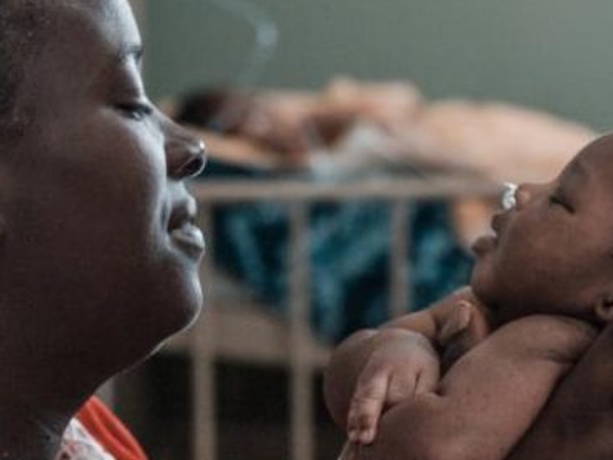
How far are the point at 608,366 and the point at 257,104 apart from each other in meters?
2.86

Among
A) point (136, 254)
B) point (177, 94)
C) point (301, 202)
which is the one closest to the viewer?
point (136, 254)

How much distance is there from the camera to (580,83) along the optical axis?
208 inches

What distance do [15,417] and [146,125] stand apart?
0.22 meters

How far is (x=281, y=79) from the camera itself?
17.6ft

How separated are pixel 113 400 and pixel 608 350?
2628 mm

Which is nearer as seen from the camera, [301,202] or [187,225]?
[187,225]

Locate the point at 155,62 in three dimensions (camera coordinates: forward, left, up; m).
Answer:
(5.36, 0.46, 0.51)

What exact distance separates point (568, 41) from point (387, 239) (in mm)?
1868

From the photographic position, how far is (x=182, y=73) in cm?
536

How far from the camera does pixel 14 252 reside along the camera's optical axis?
118cm

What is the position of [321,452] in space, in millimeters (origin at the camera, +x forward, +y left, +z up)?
(4065, -35, -514)

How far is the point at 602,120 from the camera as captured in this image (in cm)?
531

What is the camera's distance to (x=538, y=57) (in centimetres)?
529

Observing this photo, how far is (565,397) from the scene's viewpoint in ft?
4.21

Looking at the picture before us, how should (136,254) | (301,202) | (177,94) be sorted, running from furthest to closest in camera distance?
(177,94) > (301,202) > (136,254)

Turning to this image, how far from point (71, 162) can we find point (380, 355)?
0.31 meters

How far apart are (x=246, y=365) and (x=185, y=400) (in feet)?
1.27

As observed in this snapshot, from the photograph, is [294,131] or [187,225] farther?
[294,131]

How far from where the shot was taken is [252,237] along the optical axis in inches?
142

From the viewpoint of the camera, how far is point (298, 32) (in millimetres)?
5318

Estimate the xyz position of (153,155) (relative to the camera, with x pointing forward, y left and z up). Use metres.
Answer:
(1.22, 0.11, 0.05)
